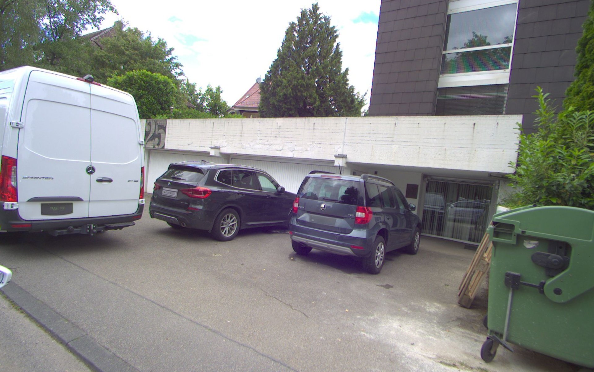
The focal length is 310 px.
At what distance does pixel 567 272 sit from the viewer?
7.86 ft

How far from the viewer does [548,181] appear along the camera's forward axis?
3.63m

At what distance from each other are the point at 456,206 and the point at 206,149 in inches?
378

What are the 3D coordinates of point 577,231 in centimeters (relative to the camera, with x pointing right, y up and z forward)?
(219, -28, 240)

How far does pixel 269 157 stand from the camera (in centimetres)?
1125

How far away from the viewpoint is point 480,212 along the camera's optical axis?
10.1m

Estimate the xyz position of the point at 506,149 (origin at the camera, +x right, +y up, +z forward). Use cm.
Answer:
(493, 102, 724)

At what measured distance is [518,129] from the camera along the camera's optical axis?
4.30 m

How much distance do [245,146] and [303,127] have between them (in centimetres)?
255

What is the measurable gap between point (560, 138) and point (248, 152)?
890cm

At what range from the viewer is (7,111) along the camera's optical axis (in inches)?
157

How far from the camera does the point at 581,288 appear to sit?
236 cm

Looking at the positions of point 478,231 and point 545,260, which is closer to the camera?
point 545,260

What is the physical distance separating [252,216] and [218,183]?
128 centimetres

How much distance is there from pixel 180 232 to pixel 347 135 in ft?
17.8

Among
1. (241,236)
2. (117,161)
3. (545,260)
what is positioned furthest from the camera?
(241,236)

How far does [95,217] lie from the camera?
4837mm

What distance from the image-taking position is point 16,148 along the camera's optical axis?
3.99 m

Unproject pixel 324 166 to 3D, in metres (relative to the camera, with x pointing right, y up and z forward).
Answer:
(0.88, 0.91, 10.37)

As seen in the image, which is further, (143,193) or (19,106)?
(143,193)

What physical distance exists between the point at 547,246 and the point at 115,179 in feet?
18.7

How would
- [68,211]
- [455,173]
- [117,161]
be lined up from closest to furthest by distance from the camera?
[68,211], [117,161], [455,173]

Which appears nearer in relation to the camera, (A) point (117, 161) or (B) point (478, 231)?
(A) point (117, 161)
